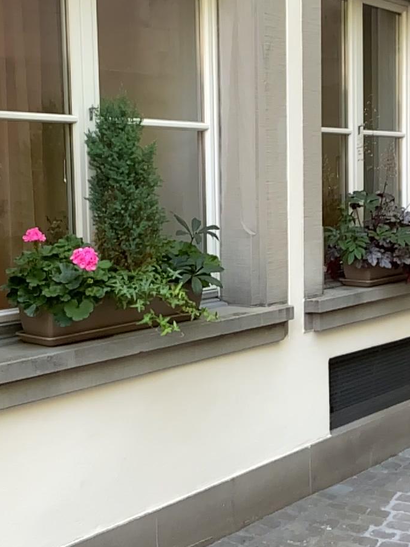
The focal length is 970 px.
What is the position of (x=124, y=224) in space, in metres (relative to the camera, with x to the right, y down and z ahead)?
(-0.28, -0.17, 3.45)

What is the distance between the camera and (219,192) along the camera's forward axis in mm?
4053

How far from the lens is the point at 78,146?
11.4 ft

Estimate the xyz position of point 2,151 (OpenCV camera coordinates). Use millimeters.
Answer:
(-904, -544, 4397)

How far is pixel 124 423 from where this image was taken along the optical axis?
11.3 ft

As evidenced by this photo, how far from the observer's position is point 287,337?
419 centimetres

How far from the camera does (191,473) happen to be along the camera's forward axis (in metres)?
3.74

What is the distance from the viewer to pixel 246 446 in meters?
4.00

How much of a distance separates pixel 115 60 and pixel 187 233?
0.95m

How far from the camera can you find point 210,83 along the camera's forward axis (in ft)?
13.1

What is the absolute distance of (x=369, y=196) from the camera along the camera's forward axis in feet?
16.2

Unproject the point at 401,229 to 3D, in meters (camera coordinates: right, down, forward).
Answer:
(1.01, -0.23, 4.92)

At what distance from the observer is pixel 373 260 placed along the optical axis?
468 centimetres
